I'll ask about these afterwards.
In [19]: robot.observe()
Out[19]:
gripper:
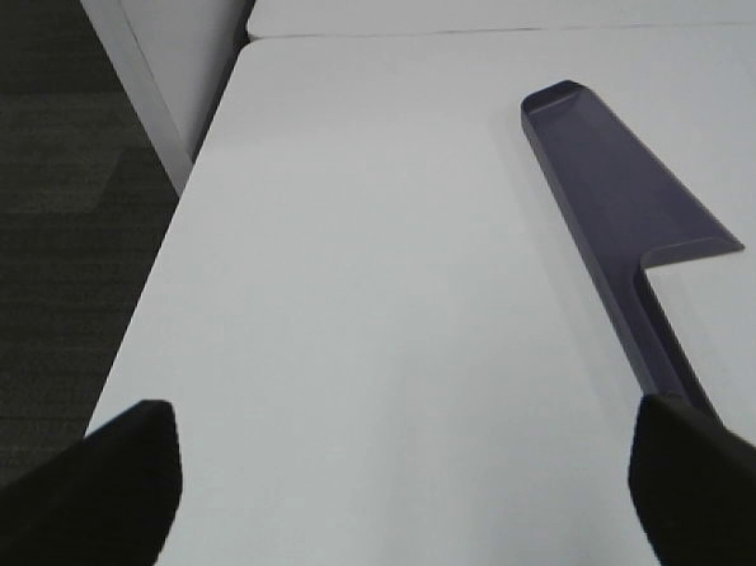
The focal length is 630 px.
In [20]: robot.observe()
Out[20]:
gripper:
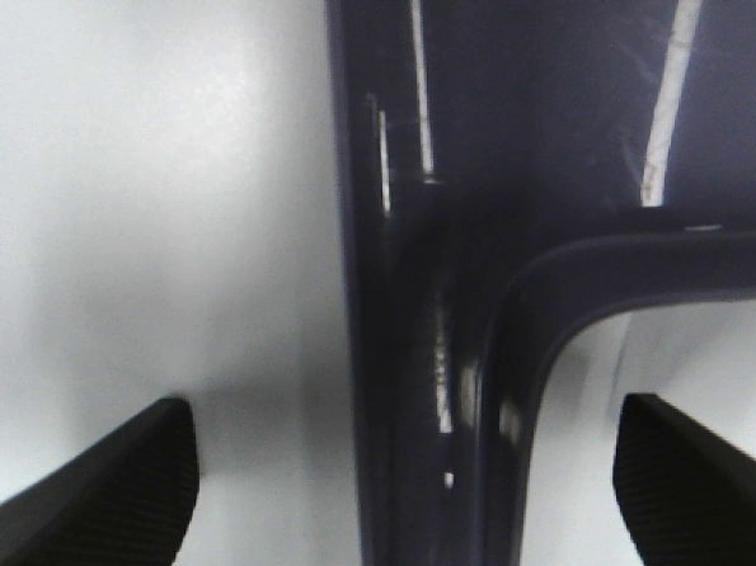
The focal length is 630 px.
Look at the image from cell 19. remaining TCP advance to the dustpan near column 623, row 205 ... 14 inches
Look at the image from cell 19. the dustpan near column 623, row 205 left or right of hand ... right
